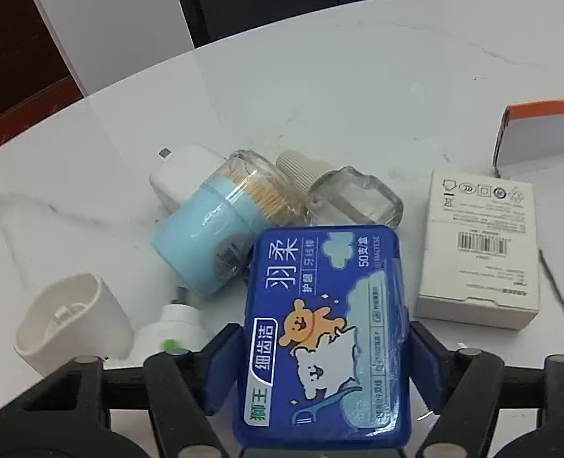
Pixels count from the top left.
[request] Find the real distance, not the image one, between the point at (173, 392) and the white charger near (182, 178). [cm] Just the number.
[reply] 16.9
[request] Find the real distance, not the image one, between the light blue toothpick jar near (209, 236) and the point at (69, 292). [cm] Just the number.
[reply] 7.4
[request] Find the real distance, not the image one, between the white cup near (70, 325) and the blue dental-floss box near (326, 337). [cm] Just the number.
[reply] 10.5
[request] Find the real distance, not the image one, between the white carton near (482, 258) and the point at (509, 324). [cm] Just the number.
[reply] 3.5
